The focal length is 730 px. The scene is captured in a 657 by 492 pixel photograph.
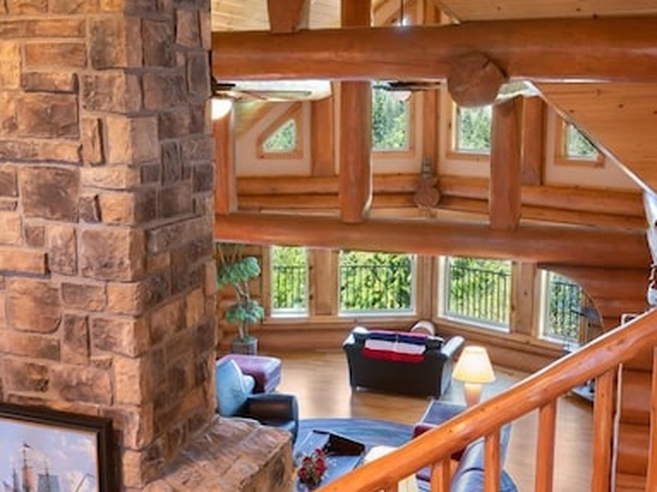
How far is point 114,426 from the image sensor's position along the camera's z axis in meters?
2.57

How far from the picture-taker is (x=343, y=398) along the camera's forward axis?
8807 millimetres

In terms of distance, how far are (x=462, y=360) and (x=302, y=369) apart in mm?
3426

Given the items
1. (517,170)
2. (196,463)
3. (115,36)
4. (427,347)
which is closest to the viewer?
(115,36)

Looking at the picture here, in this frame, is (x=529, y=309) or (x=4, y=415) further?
(x=529, y=309)

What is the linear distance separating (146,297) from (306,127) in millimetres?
8061

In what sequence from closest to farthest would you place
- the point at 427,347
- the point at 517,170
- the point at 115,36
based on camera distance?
the point at 115,36 → the point at 517,170 → the point at 427,347

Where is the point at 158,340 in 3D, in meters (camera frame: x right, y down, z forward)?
(-0.60, 0.33, 2.62)

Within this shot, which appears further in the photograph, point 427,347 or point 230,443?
point 427,347

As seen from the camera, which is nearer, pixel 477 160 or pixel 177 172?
pixel 177 172

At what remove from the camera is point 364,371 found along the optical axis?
8.82m

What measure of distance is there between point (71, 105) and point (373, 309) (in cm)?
878

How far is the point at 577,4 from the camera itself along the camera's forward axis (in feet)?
13.8

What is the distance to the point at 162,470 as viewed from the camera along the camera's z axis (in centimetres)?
267

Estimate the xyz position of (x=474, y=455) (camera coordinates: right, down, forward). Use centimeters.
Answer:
(108, 154, 546)

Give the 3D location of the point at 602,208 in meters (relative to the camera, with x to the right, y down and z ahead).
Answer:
(3.23, -0.45, 8.53)

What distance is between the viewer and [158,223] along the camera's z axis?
2563mm

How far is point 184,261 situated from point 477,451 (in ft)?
11.5

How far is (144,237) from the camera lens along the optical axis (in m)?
2.49

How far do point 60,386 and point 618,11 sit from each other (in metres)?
3.59

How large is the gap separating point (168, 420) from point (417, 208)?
314 inches

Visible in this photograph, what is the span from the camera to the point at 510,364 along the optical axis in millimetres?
9893

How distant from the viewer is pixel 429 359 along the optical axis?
8.58 metres
